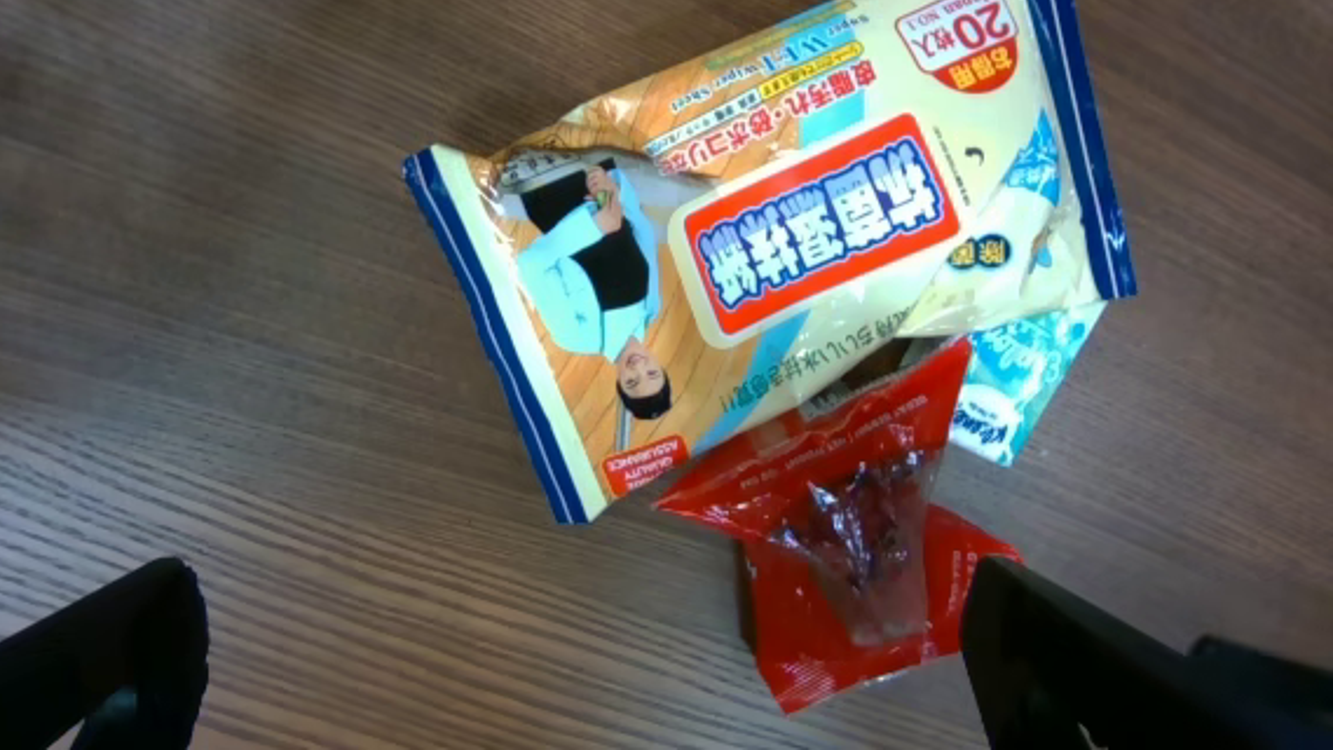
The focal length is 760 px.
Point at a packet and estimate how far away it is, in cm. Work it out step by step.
Position in the image: (711, 235)
Edge pixels: (485, 343), (1091, 98)
Apparent size = √((1091 - 485)² + (343 - 98)²) = 654 px
True size ≈ 21.7 cm
Depth = focal length · true size / apparent size = 760 · 21.7 / 654 = 25.2 cm
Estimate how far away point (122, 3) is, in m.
0.232
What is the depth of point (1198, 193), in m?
0.305
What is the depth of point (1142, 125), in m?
0.295
